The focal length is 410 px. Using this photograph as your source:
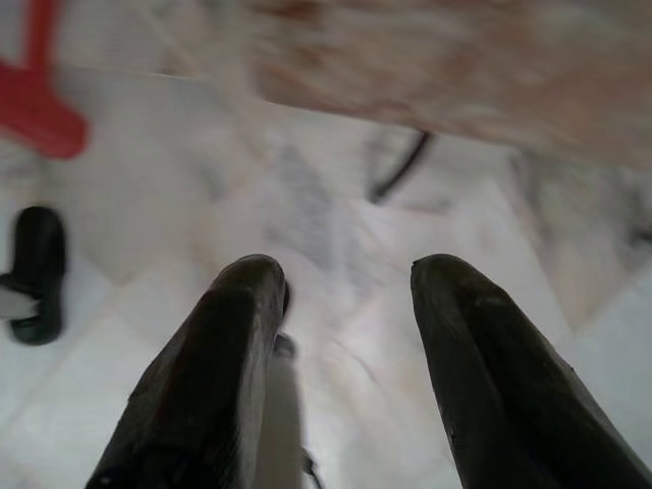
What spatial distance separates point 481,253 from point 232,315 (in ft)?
2.262

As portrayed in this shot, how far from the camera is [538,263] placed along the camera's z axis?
0.732 m

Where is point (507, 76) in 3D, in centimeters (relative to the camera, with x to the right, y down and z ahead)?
(11.6, -10.5, 26.1)

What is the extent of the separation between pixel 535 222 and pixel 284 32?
0.631 metres

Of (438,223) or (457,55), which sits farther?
(438,223)

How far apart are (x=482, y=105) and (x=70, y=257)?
1.944ft

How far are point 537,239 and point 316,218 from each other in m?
0.403

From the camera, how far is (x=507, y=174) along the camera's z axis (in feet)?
2.322

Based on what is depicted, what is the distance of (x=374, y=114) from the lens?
36.1 centimetres

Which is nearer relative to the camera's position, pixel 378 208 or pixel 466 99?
pixel 466 99

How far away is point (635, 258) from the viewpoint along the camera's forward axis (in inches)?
31.19

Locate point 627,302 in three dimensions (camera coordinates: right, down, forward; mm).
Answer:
(581, 119, 788)

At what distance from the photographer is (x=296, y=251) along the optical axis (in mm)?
651

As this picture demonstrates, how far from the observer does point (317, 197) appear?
25.64 inches

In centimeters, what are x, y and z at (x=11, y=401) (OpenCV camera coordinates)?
(-46.1, 23.6, 59.8)

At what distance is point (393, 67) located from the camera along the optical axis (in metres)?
0.270

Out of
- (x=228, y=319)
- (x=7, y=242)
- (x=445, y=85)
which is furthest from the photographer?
(x=7, y=242)

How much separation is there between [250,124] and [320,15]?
1.405 feet

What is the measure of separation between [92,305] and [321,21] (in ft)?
1.839

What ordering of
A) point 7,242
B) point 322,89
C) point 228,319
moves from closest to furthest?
point 228,319, point 322,89, point 7,242

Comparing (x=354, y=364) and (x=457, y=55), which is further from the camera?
(x=354, y=364)

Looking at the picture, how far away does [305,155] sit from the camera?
2.120 ft

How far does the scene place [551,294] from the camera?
2.441ft
